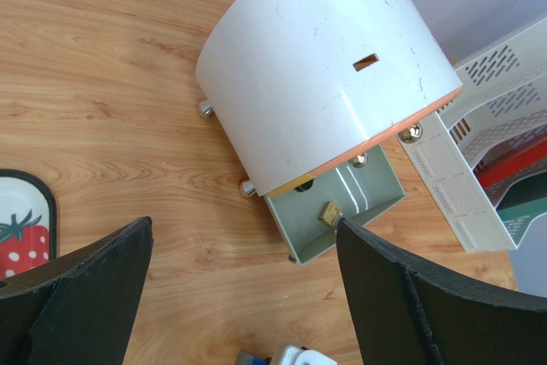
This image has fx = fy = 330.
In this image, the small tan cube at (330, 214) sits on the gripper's right.
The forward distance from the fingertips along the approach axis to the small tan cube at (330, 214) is 193 millimeters.
